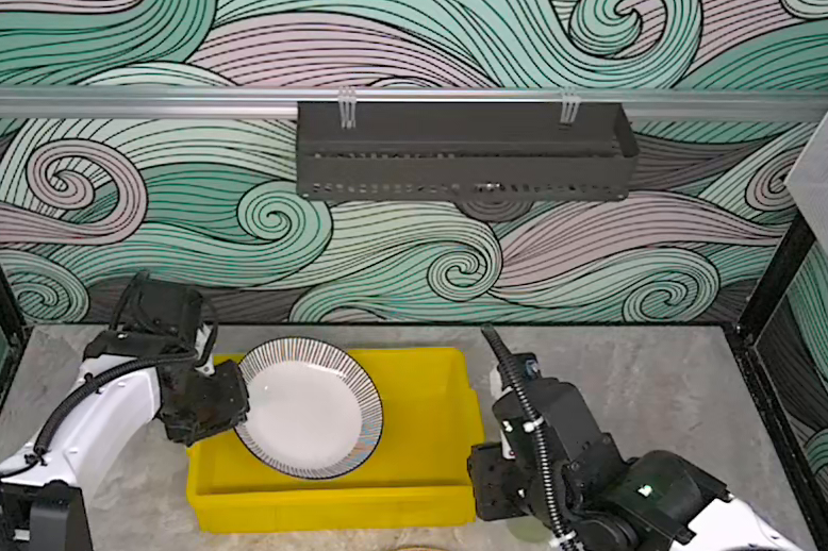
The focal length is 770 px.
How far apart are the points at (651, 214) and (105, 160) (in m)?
0.772
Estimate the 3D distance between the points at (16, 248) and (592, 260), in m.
0.872
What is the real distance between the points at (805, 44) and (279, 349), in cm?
73.8
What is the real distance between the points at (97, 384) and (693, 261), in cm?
94.8
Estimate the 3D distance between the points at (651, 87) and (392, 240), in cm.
39.6
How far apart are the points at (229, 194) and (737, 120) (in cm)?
68.5
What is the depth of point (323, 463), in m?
0.938
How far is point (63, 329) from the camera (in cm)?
124.3
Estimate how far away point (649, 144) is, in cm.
103.4
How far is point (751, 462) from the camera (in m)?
1.068
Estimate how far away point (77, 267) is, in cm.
118.7
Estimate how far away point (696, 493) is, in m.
0.533
